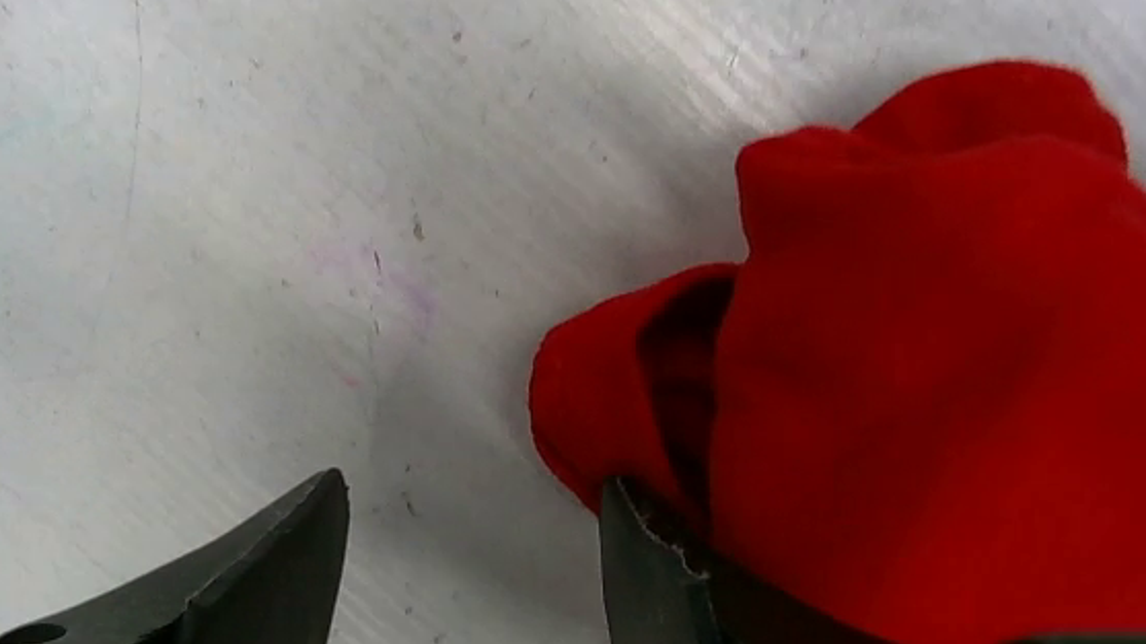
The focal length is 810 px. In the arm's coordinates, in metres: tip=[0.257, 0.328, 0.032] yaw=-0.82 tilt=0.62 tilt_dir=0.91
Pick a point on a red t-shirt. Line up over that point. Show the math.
Red t-shirt: at (916, 373)
Spot straight below the gripper: (482, 465)
Gap right in the image ≈ 0.058 m
Gap up in the image ≈ 0.036 m
Image right, in the arm's axes = (cos(yaw), sin(yaw)) = (cos(-0.82), sin(-0.82)) = (0.682, -0.731)
Image up, in the arm's axes = (-sin(yaw), cos(yaw)) = (0.731, 0.682)
Move = gap right × image right + gap up × image up = 0.058 × (0.682, -0.731) + 0.036 × (0.731, 0.682) = (0.066, -0.018) m
Target = tip + move = (0.257, 0.328) + (0.066, -0.018) = (0.323, 0.310) m
Distance to move = √(0.066² + (-0.018)²) = 0.068 m
Lined up before the move (within 0.02 m)? 0.068 ≥ 0.02, so no
